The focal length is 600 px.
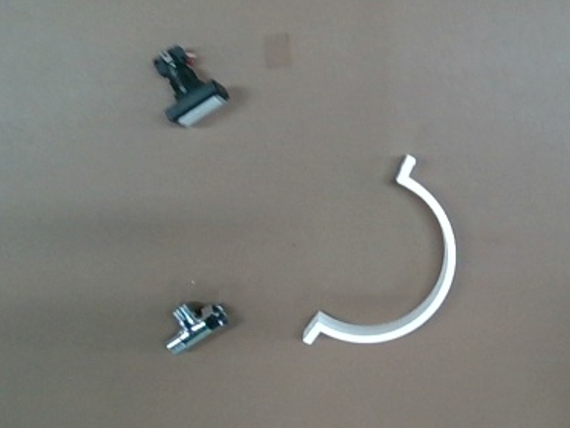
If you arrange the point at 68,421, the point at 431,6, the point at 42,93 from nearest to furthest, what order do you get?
the point at 431,6 < the point at 42,93 < the point at 68,421

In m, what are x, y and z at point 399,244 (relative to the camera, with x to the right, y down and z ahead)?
(0.106, 0.028, 0.543)

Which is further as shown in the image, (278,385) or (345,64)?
(278,385)

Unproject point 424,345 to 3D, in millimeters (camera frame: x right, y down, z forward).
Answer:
(132, 125, 555)

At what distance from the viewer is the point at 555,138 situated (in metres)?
0.52

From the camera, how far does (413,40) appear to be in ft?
1.70

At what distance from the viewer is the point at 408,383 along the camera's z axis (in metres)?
0.56

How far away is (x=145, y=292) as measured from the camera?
1.888 ft

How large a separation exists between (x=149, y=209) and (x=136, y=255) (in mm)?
45

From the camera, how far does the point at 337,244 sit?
1.803ft

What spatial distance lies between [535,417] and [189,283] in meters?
0.36

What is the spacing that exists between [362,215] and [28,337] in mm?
334

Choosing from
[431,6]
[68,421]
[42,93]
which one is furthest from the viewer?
[68,421]

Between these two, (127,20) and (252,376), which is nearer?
(127,20)

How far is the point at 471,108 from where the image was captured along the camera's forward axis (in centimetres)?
51.9

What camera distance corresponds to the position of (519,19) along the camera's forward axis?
50.4 centimetres

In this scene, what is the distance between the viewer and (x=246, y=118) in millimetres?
542

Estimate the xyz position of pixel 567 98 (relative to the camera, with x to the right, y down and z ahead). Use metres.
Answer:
(0.253, -0.104, 0.509)

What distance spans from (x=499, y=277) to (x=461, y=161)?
0.12 metres

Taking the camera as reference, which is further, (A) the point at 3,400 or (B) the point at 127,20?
(A) the point at 3,400

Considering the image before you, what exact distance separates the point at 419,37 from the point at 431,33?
1.2cm

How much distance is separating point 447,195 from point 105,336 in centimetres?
34.5

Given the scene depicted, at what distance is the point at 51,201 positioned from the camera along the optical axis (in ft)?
1.88
